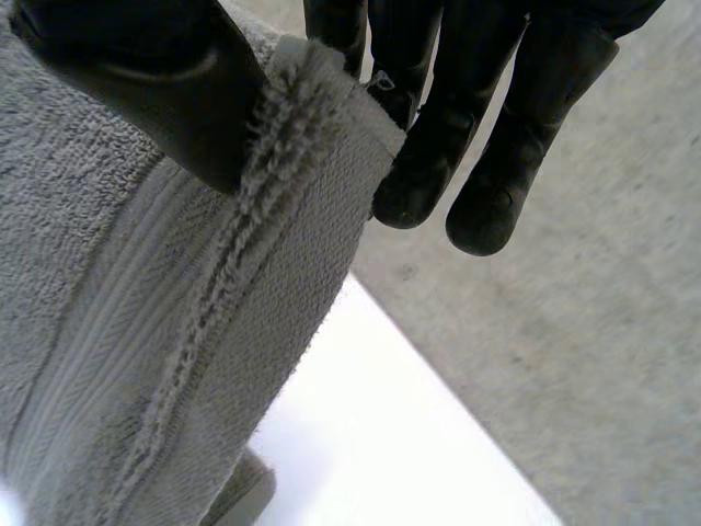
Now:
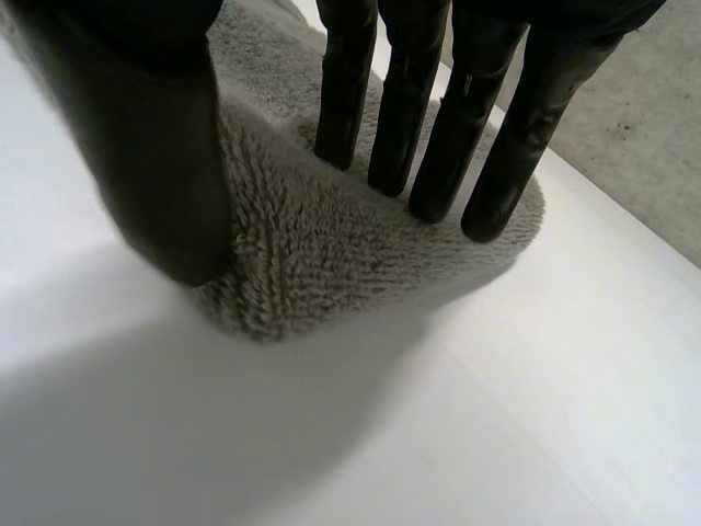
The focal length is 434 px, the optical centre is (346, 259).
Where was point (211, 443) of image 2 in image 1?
out of view
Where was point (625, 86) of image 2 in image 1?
[408, 236]
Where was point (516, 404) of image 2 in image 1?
out of view
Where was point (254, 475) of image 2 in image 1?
out of view
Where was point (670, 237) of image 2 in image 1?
[437, 366]
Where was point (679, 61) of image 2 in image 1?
[443, 226]
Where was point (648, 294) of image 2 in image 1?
[344, 439]
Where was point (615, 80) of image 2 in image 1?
[401, 230]
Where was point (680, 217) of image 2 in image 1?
[444, 350]
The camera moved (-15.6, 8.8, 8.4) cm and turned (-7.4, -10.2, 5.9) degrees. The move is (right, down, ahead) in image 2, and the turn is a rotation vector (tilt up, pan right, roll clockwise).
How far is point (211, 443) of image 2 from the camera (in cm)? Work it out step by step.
Same point in image 1: out of view, so can't triangulate
Estimated depth ≈ 10.0 cm
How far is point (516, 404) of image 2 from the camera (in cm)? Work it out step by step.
Same point in image 1: out of view, so can't triangulate
Estimated depth ≈ 16.3 cm
